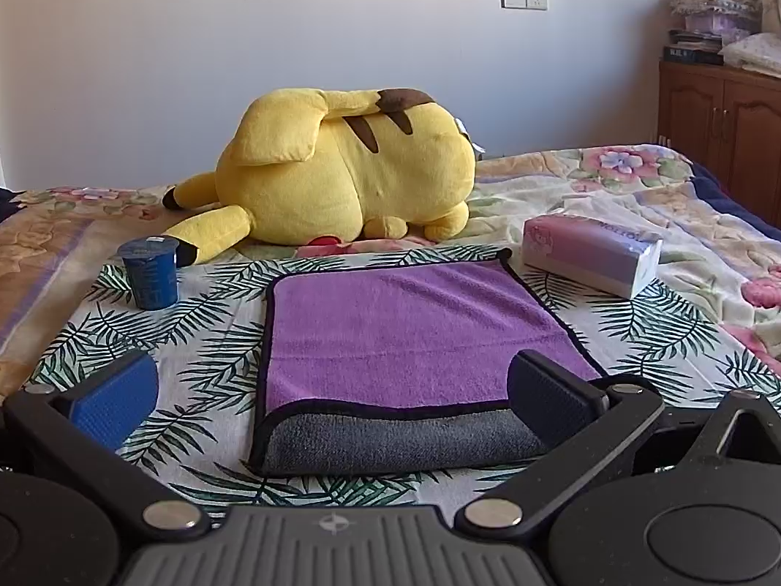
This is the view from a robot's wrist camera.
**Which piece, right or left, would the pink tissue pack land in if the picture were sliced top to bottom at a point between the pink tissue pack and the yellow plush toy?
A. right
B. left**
A.

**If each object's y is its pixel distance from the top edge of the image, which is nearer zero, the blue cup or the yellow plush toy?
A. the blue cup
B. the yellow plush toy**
B.

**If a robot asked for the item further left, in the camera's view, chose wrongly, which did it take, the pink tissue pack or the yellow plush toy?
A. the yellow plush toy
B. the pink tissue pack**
B.

